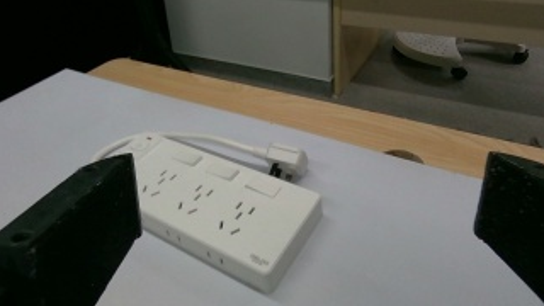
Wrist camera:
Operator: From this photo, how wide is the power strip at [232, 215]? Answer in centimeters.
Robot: Around 8.7 cm
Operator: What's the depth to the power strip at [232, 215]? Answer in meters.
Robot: Around 0.295 m
